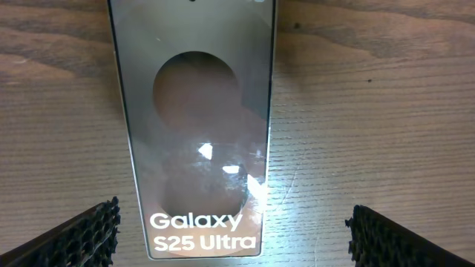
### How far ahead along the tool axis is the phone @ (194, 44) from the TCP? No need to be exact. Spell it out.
Five centimetres.

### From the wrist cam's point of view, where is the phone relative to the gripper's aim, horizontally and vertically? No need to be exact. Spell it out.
Left: two centimetres, up: six centimetres.

